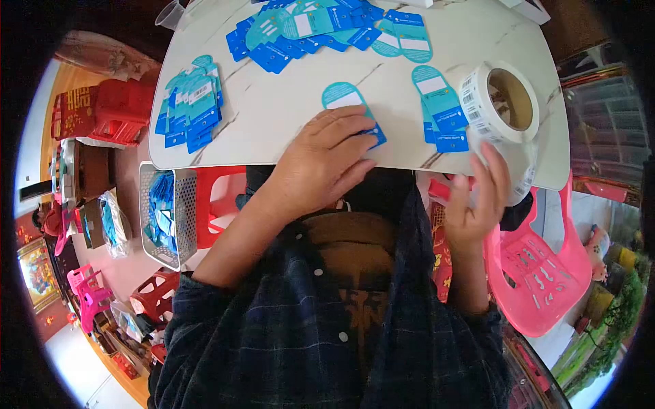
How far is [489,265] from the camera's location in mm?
475

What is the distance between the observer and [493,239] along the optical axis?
17.66 inches

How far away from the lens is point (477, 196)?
0.607 feet

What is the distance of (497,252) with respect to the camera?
0.464 meters

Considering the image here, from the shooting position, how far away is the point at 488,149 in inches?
7.06

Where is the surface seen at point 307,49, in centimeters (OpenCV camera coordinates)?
(-3.9, -20.7, 21.3)

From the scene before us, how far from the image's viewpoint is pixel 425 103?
0.218 metres

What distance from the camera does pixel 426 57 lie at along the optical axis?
20.6 centimetres

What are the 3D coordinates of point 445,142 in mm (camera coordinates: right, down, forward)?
(133, -81, 224)

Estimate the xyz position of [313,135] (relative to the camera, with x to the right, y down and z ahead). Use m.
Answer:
(-0.024, -0.071, 0.197)

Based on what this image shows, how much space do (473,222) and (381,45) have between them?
0.247 meters

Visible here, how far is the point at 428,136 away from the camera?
226mm

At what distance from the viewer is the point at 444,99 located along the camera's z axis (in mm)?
215
